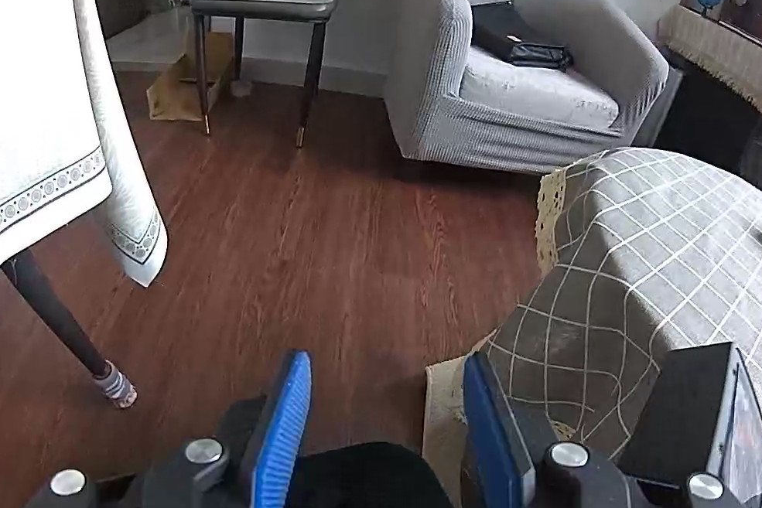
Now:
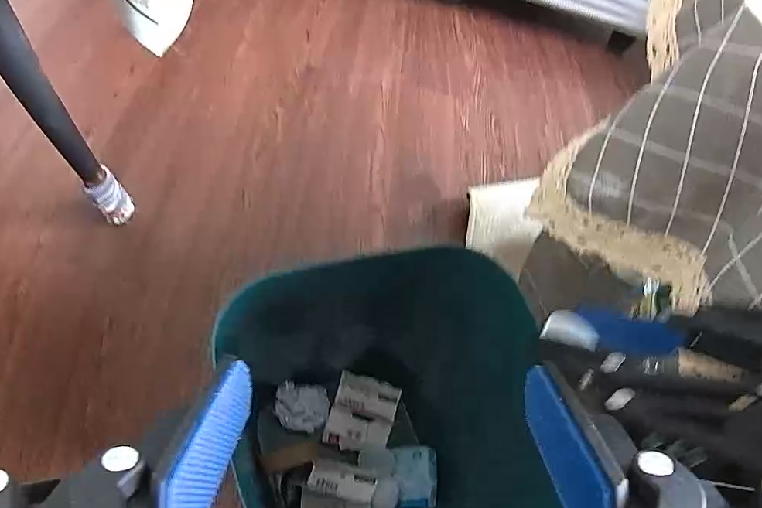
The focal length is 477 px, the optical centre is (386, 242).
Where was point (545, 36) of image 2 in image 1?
[503, 200]
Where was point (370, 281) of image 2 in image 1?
[319, 469]
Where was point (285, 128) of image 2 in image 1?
[264, 322]
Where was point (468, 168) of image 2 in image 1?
[428, 344]
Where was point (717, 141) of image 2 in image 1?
[567, 347]
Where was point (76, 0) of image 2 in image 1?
hidden
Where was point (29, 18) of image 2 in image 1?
hidden
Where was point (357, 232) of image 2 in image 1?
[329, 413]
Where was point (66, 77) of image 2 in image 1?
[70, 268]
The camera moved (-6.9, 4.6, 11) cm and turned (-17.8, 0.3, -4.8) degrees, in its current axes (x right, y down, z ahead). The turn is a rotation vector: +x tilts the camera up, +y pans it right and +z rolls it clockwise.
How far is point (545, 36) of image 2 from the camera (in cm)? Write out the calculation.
In image 1: (503, 200)
Lens distortion: too large to triangulate
Depth by eye: about 112.3 cm
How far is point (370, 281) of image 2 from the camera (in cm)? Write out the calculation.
In image 1: (319, 469)
Lens distortion: too large to triangulate
Depth by eye: about 35.9 cm
